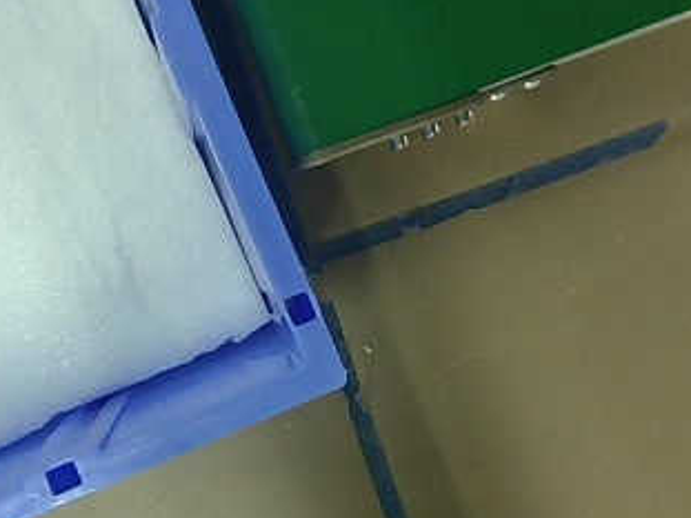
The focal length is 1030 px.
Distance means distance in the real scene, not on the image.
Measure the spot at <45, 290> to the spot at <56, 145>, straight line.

62 mm

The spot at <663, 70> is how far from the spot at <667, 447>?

181 mm

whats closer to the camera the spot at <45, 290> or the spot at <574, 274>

The spot at <45, 290>

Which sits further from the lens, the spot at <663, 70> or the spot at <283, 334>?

The spot at <663, 70>

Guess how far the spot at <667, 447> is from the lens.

506 mm

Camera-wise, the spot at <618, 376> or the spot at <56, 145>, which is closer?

The spot at <56, 145>

